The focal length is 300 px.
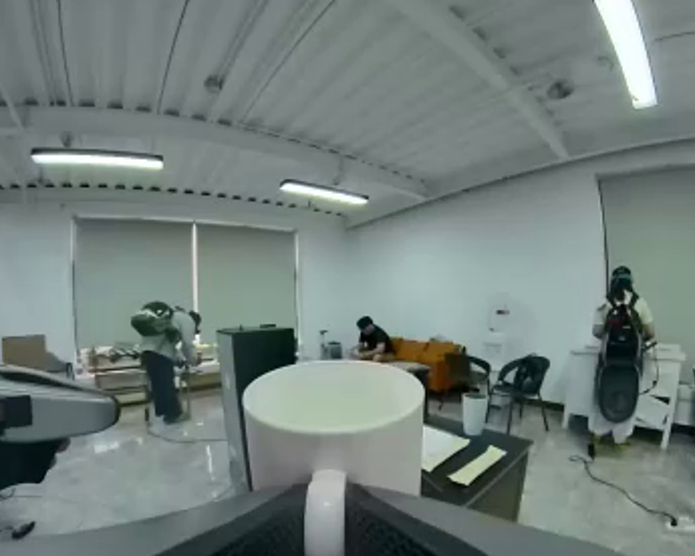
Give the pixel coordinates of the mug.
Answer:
(333, 422)

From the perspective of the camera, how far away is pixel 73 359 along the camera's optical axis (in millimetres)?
3041

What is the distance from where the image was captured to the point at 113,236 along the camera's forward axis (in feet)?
11.682

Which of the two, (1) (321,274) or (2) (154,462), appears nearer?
(2) (154,462)

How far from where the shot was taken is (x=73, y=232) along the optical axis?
10.626ft

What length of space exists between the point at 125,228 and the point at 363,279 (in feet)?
12.253

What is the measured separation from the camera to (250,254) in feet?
15.373

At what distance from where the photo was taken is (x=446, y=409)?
3.002m

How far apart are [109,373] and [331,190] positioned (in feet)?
11.303

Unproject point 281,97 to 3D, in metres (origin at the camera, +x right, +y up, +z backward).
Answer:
(-0.512, 1.455, -2.300)

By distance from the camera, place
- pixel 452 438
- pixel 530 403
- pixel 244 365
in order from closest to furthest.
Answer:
pixel 452 438 → pixel 244 365 → pixel 530 403

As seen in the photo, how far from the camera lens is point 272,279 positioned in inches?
191.07

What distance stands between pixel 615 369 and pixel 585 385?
49.6cm

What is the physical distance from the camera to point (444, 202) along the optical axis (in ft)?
13.656

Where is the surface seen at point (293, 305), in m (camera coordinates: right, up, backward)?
(-0.907, -0.441, -5.010)

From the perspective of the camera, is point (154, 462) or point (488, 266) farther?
point (488, 266)

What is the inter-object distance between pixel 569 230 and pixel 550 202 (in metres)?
0.381

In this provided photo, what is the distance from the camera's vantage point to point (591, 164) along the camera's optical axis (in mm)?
2735
